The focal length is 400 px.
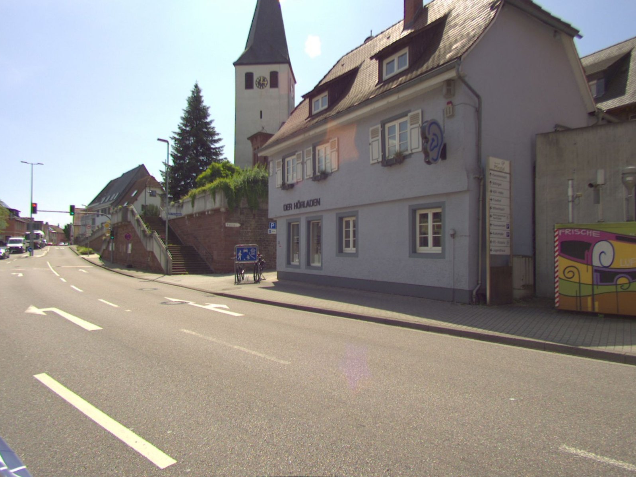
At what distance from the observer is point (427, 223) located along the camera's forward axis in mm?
12086

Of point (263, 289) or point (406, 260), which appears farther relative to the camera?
point (263, 289)

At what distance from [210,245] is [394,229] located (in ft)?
55.7

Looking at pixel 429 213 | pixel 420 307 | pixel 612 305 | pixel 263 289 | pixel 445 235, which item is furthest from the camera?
pixel 263 289

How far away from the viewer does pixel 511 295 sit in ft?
32.7

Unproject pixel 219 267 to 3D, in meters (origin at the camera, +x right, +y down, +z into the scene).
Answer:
(-6.22, 1.77, 24.75)

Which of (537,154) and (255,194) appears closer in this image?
(537,154)

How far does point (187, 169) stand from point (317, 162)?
95.5 feet

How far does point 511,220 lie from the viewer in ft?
33.2

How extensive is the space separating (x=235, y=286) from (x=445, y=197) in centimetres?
935

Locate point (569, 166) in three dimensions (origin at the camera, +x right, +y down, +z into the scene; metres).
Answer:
(6.68, -1.88, 10.89)

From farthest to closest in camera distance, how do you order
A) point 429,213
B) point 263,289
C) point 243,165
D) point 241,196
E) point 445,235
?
point 243,165 → point 241,196 → point 263,289 → point 445,235 → point 429,213

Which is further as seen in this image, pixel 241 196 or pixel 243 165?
pixel 243 165

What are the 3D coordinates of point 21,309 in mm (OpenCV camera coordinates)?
(-7606, 1768, 9838)

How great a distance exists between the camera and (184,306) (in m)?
11.1

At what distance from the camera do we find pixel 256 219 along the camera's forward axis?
996 inches

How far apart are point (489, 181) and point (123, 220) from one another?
33.7m

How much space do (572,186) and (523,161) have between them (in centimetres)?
245

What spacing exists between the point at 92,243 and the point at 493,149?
247ft

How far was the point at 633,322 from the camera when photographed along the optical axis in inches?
313

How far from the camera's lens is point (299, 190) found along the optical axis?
15977mm

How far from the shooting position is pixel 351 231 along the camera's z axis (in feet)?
45.5

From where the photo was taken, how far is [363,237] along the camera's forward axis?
13.0 meters
